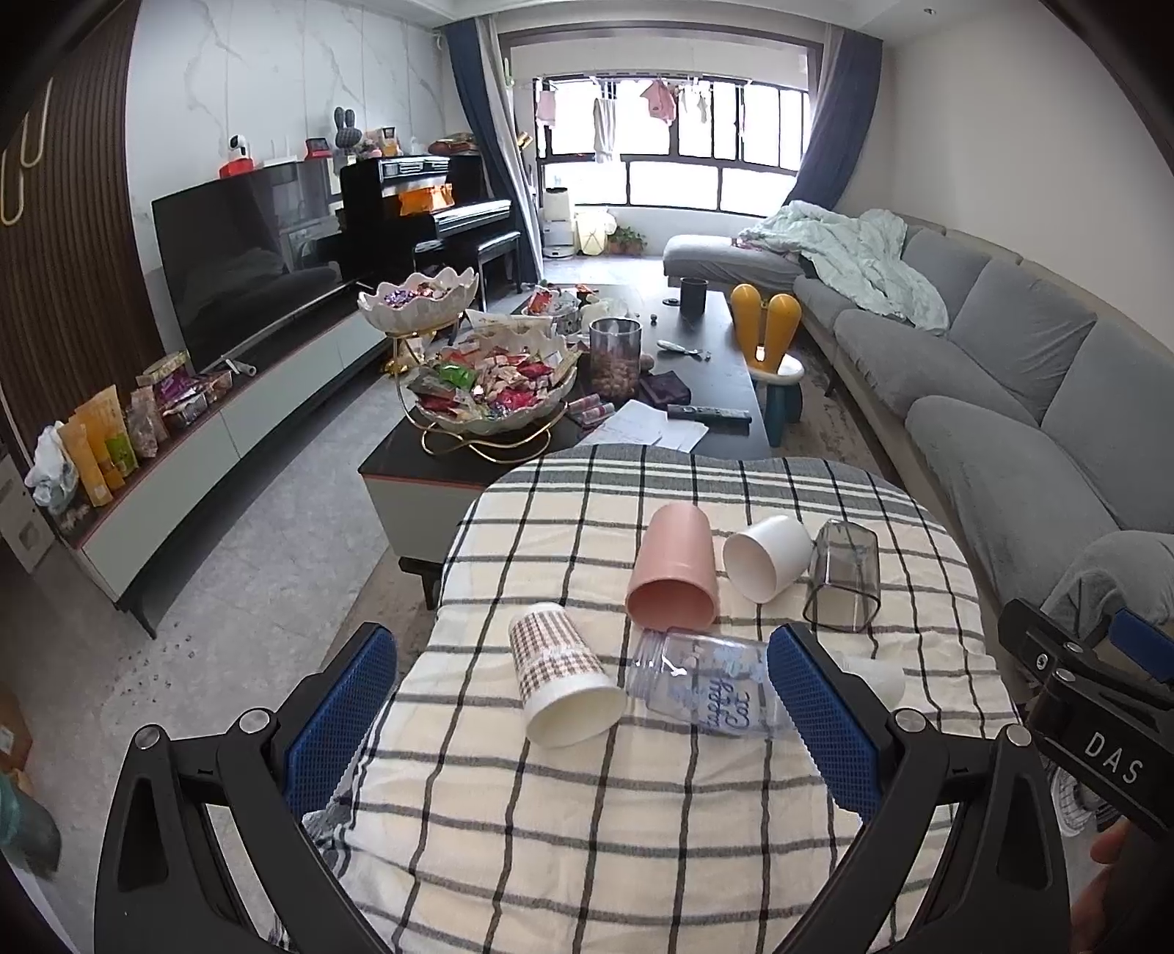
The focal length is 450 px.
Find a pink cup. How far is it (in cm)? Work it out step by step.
Position in the image: (674, 574)
Opposite edges: (635, 565), (715, 567)
Apparent span = √((715 − 635)² + (567 − 565)²) = 80 px
Physical span ≈ 6.4 cm
Depth = focal length × physical span ÷ apparent span = 450 × 6.4 ÷ 80 = 36.0 cm
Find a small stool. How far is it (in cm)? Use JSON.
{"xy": [784, 395], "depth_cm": 135.7}
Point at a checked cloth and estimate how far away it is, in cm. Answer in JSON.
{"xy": [658, 833], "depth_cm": 24.1}
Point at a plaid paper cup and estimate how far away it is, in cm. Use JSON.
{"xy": [572, 700], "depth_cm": 27.8}
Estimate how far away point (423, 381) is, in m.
0.701
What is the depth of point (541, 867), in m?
0.224
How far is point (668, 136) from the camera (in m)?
3.332
